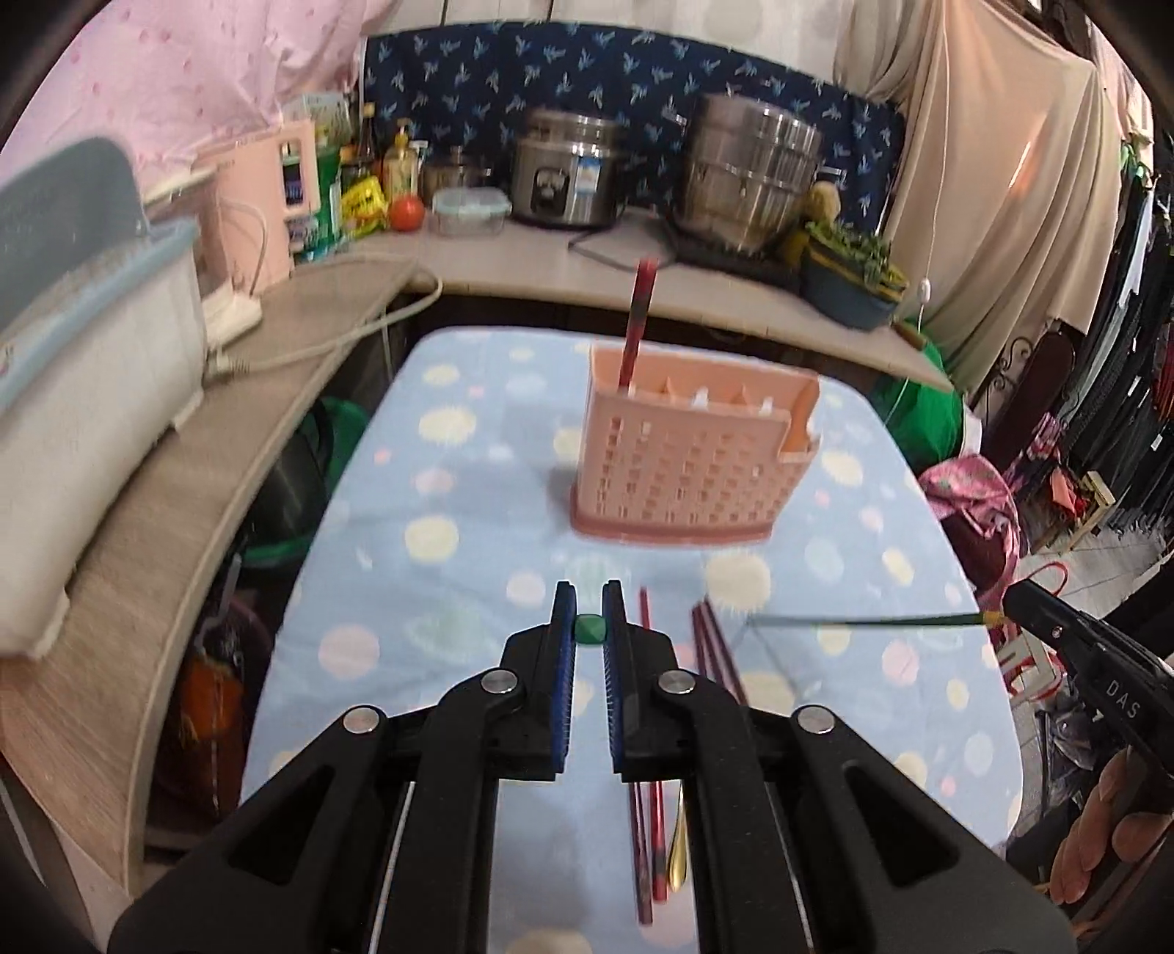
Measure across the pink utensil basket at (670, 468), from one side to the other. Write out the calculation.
True span ≈ 15.7 cm
Opposite edges: (684, 544), (711, 357)
Span in pixels = √((711 - 684)² + (544 - 357)²) = 189 px
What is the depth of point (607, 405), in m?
0.28
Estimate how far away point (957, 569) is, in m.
0.40
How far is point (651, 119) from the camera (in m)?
0.86
